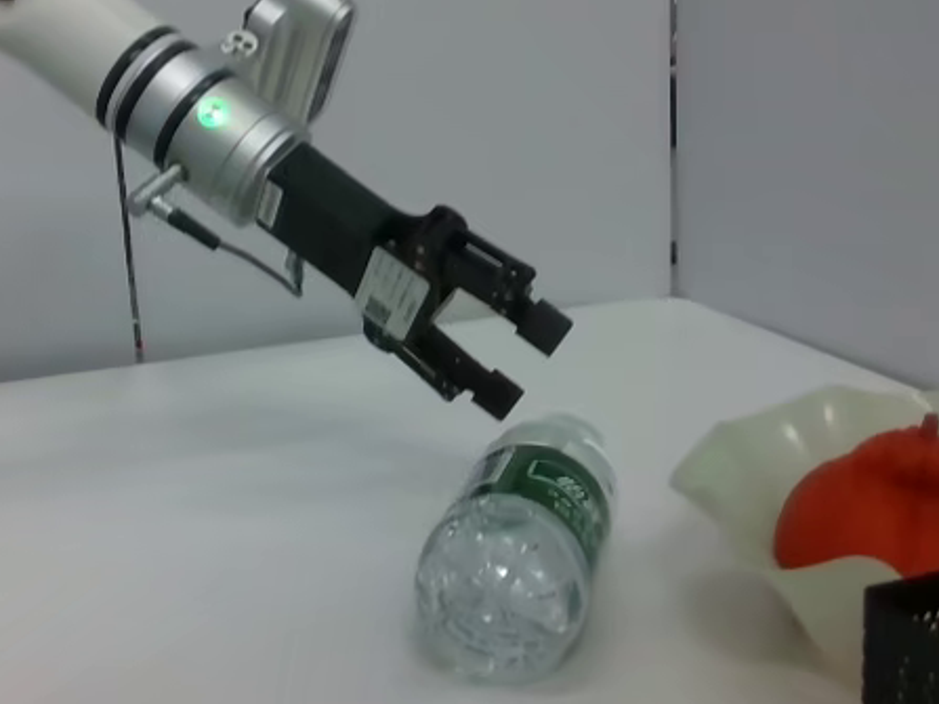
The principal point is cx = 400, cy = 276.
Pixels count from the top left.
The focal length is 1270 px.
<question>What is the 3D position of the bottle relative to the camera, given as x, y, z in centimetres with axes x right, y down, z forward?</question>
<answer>(4.1, 9.2, 43.0)</answer>
